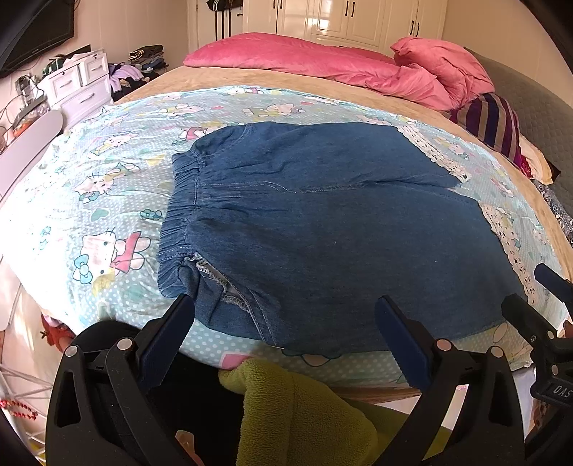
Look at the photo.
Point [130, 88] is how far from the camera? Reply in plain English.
It's 1083 millimeters away.
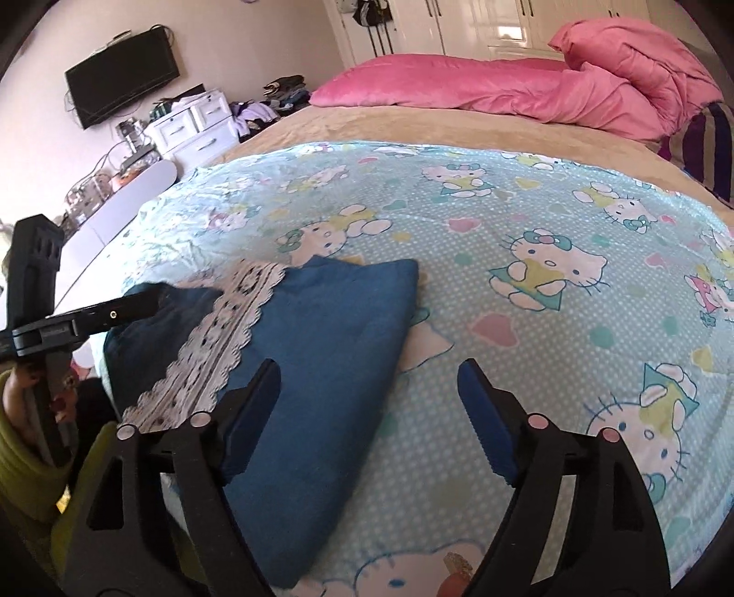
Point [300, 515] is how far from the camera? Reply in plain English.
It's 119 millimeters away.
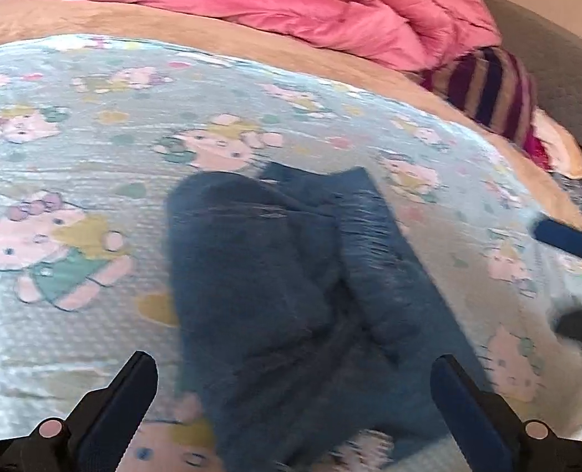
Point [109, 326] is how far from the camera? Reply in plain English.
It's 164 millimeters away.
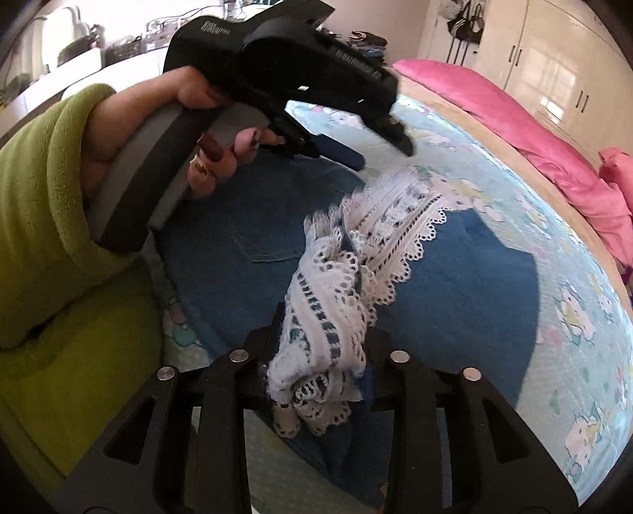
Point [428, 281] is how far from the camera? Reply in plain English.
It's 142 millimeters away.
